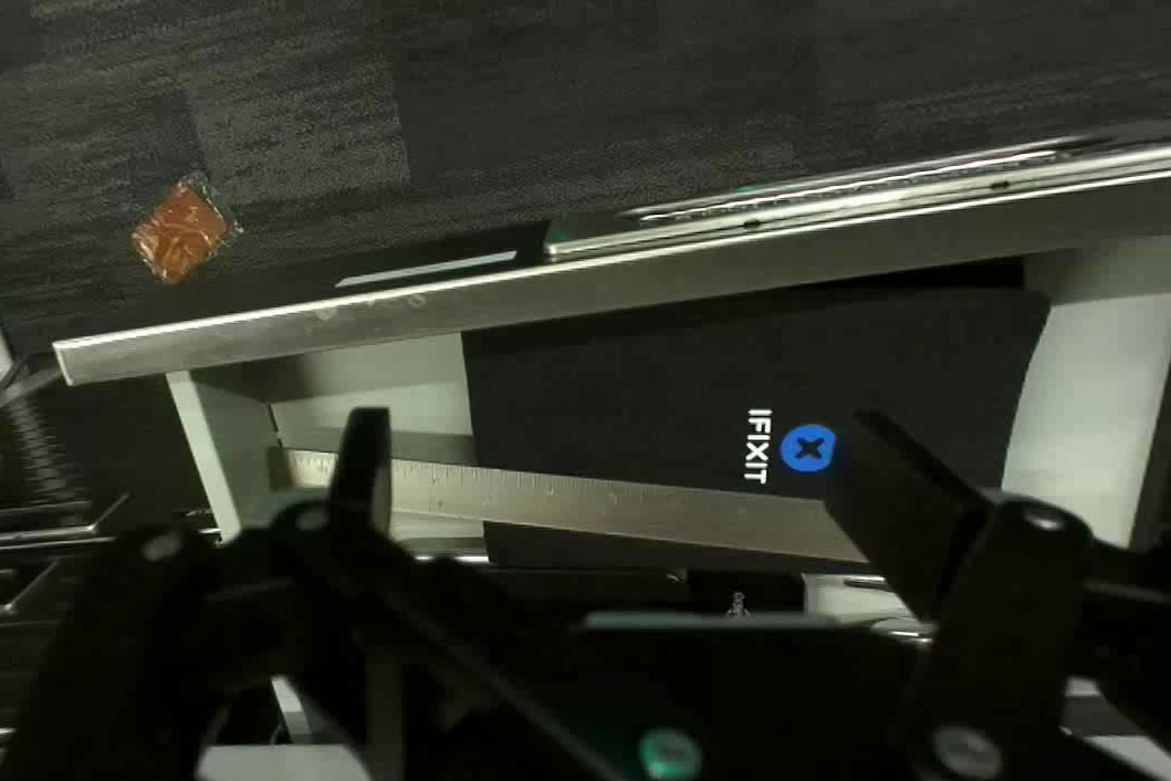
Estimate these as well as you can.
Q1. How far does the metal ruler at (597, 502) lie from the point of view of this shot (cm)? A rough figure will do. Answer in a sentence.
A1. From where the picture was taken, the metal ruler at (597, 502) is about 34 centimeters away.

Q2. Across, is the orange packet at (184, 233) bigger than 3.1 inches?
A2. Yes

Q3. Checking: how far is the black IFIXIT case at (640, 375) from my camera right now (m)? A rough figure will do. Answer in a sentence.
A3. The black IFIXIT case at (640, 375) lies at roughly 0.32 meters from the camera.

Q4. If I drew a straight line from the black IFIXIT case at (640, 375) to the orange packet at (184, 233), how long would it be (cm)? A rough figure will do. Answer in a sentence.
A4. The segment joining the black IFIXIT case at (640, 375) and the orange packet at (184, 233) has a length of 97 centimeters.

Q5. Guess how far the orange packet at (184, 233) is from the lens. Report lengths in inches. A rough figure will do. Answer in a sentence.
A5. The camera is separated from the orange packet at (184, 233) by 45 inches.

